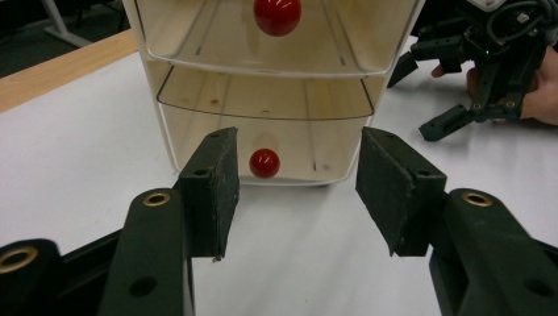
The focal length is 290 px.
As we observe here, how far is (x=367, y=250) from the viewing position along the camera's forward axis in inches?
7.54

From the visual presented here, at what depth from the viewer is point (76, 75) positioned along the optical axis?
13.41 inches

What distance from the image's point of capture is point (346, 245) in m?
0.193

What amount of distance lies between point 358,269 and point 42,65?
0.426 m

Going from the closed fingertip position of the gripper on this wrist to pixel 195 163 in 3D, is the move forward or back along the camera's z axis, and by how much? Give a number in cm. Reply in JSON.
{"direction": "back", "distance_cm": 2.9}

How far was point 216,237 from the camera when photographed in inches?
3.21

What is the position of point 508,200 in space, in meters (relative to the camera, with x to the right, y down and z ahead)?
(0.191, 0.036, 0.233)

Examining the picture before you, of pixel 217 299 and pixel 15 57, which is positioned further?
pixel 15 57

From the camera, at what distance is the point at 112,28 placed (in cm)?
189.7

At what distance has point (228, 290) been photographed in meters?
0.167

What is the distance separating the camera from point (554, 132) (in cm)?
30.7

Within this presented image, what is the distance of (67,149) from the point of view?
0.767ft

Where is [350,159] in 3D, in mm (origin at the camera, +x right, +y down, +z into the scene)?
(52, 2, 204)

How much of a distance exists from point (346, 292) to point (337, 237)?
0.037 m

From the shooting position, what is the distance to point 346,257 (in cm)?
18.7

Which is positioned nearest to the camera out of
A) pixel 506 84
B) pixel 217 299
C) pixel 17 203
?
pixel 217 299

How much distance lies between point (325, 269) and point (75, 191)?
185mm

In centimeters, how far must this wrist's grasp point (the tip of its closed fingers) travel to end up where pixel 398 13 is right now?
8.8

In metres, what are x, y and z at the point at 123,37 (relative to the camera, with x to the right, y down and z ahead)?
(-0.228, -0.177, 0.417)

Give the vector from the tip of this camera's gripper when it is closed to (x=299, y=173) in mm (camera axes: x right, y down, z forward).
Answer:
(5, 5, 92)

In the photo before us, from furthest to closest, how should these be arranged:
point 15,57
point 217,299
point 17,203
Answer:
point 15,57, point 17,203, point 217,299

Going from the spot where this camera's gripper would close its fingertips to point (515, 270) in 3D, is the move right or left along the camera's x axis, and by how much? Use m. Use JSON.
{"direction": "right", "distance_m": 0.032}

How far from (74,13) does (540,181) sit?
8.531 ft

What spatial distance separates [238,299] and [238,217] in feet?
0.179

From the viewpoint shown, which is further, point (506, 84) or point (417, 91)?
point (417, 91)

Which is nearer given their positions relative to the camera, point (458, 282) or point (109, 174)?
point (458, 282)
